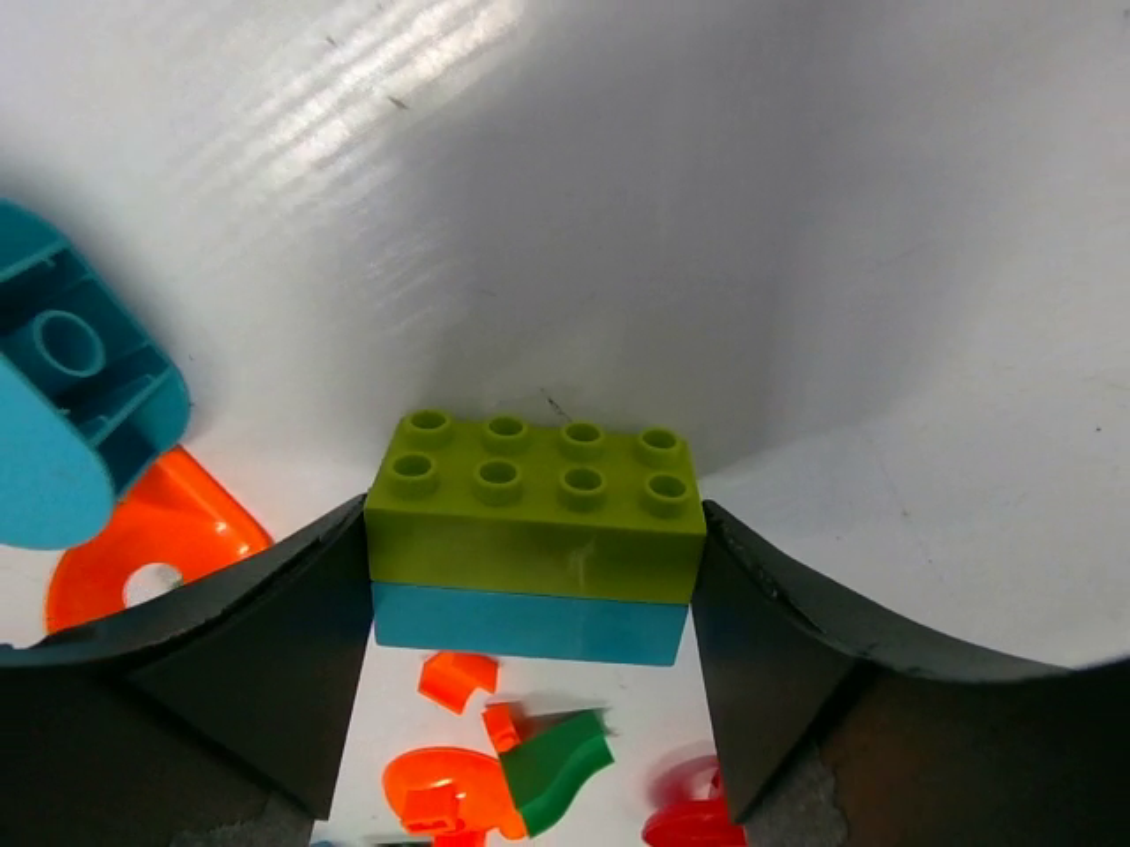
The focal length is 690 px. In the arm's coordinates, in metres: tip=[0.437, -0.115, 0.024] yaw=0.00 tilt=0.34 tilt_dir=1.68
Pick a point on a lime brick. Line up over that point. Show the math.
Lime brick: pixel (500, 503)
Going straight down, the gripper lands at: (535, 509)
Gap right in the picture ≈ -0.005 m
Gap up in the picture ≈ 0.013 m
Picture right, in the arm's axes = (cos(yaw), sin(yaw)) = (cos(0.00), sin(0.00)) = (1.000, 0.000)
Picture up, in the arm's axes = (-sin(yaw), cos(yaw)) = (0.000, 1.000)
Move = gap right × picture right + gap up × picture up = -0.005 × (1.000, 0.000) + 0.013 × (0.000, 1.000) = (-0.005, 0.013) m
Target = tip + move = (0.437, -0.115) + (-0.005, 0.013) = (0.432, -0.102) m
Distance to move = √((-0.005)² + 0.013²) = 0.014 m
Lined up before moving (within 0.02 m)? 0.014 < 0.02, so yes
